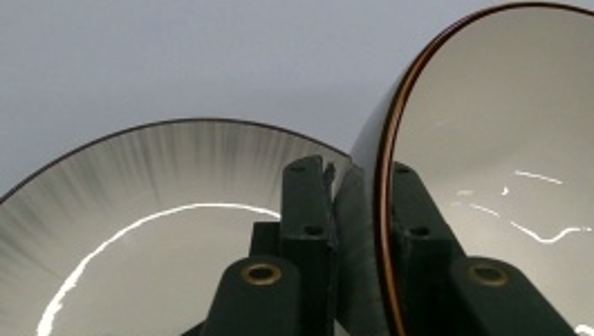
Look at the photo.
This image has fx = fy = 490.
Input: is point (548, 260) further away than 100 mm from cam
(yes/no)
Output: Yes.
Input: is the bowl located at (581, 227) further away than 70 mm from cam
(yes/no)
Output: Yes.
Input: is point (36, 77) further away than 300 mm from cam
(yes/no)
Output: No.
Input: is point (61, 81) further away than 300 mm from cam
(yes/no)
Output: No.
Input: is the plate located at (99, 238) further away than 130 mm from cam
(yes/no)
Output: Yes.
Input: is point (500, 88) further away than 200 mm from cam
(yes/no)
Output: No.
